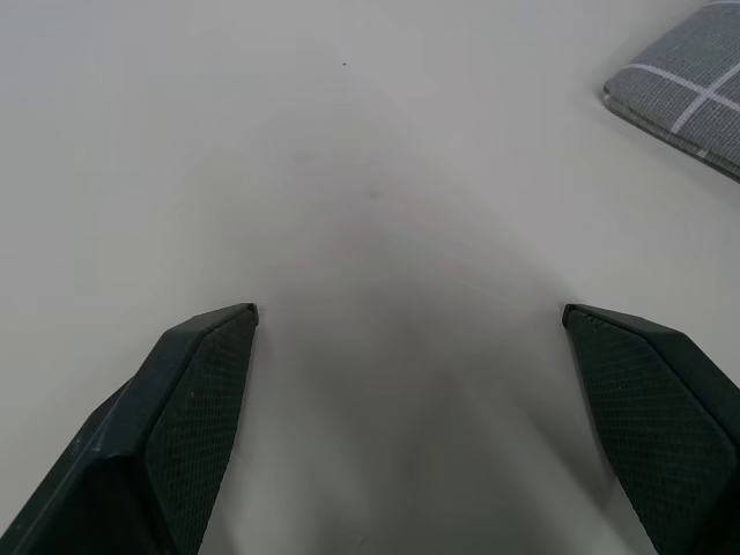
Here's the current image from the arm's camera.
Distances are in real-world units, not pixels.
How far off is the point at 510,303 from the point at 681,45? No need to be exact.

4 inches

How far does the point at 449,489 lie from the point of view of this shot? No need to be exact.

3 inches

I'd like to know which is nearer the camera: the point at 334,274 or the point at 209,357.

The point at 209,357

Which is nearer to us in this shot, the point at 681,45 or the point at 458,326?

The point at 458,326

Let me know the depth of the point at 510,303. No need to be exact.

4 inches

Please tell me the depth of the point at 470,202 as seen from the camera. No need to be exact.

5 inches

